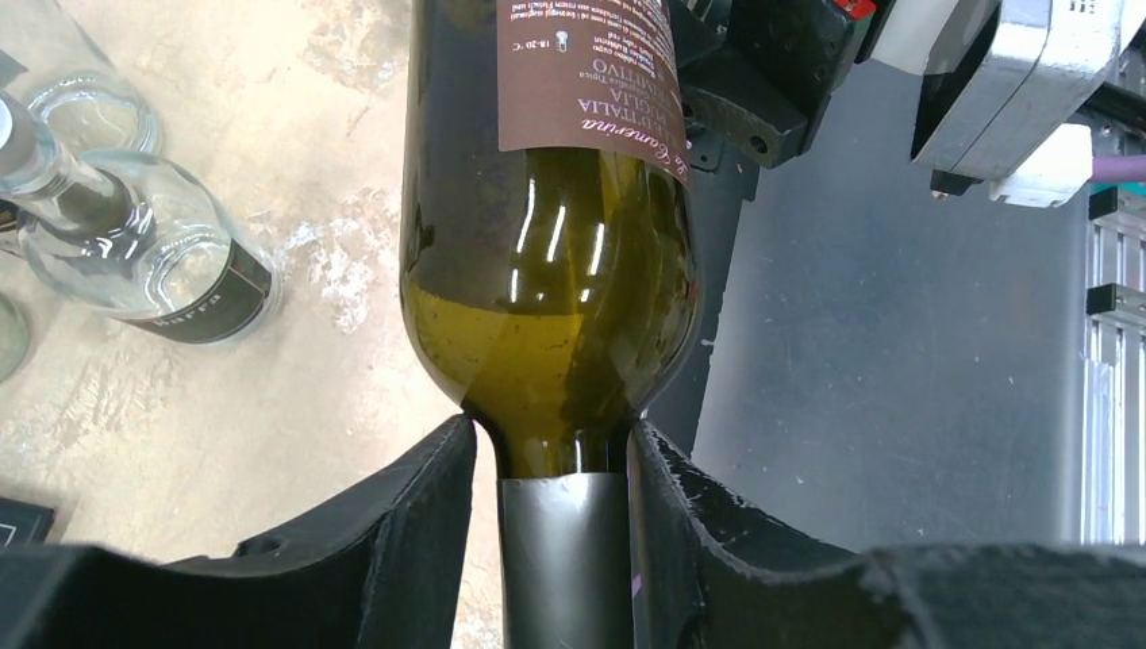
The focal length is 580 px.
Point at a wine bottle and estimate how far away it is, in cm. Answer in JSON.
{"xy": [550, 300], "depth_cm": 11.7}
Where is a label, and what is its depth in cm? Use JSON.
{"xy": [587, 57], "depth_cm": 12.5}
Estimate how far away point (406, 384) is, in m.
0.457
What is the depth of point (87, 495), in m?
0.397
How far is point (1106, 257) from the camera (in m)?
0.634
